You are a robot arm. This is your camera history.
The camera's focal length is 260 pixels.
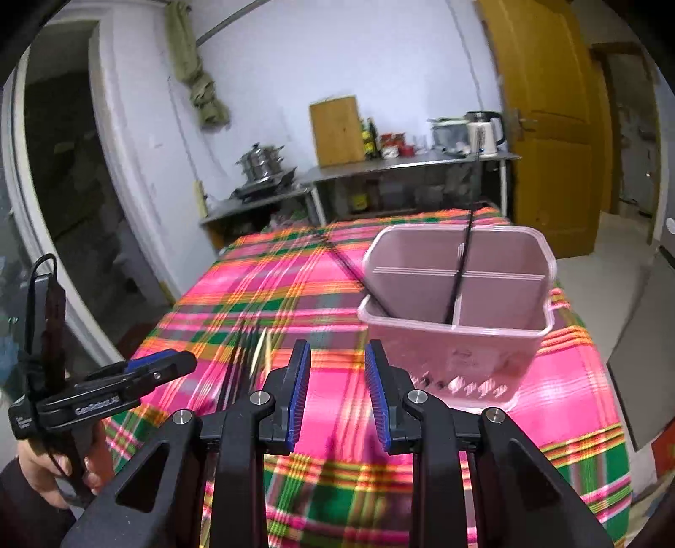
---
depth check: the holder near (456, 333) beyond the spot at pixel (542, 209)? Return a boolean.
false
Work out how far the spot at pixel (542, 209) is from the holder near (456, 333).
159 centimetres
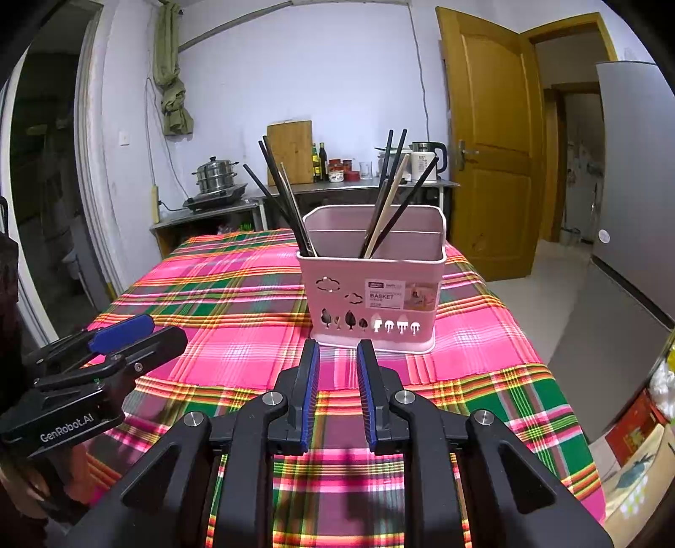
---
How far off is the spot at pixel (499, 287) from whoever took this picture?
162 centimetres
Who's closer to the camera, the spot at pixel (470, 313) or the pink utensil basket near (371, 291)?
the pink utensil basket near (371, 291)
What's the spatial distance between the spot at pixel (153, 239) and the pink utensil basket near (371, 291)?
159 centimetres
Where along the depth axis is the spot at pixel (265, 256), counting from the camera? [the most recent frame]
53 centimetres
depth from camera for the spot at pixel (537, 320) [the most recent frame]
126 centimetres
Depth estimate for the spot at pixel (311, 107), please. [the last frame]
144 centimetres
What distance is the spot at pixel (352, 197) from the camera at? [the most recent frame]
164 centimetres
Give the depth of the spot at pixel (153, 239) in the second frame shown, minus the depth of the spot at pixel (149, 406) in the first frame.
102 centimetres
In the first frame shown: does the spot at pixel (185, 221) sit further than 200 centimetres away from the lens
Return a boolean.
false
